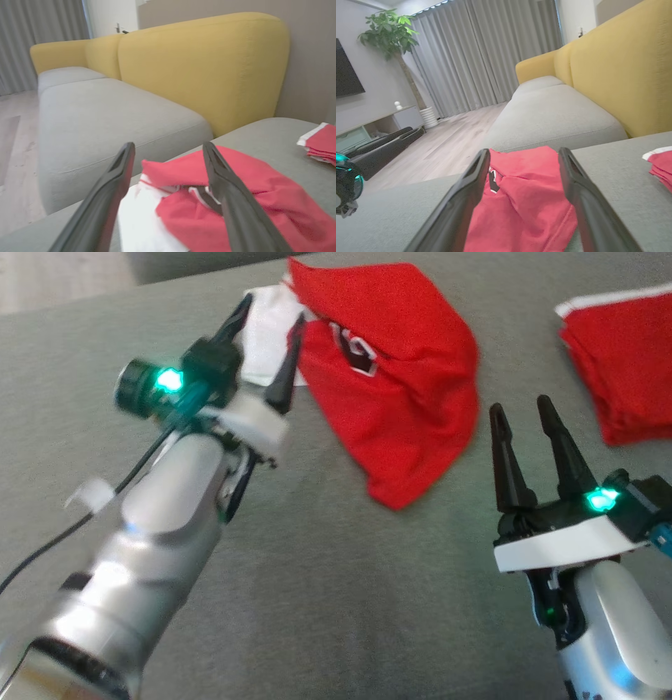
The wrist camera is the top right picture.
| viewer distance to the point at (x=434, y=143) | 229.0 centimetres. |
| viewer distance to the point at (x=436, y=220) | 6.3 centimetres. |
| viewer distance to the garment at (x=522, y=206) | 19.6 centimetres. |
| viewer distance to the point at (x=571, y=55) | 131.3 centimetres. |
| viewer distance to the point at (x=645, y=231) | 15.8 centimetres. |
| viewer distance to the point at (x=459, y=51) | 357.1 centimetres. |
